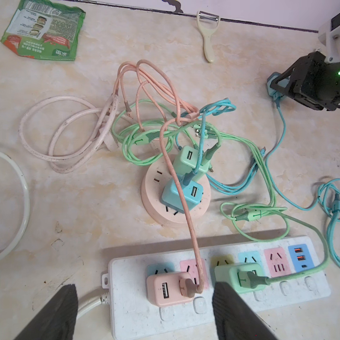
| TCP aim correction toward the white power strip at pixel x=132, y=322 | left: 1.1 cm and down: 14.5 cm |
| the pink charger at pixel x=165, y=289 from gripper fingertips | 12.3 cm |
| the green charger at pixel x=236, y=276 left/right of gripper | right |
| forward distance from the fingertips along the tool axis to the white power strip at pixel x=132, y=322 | 7.5 cm |
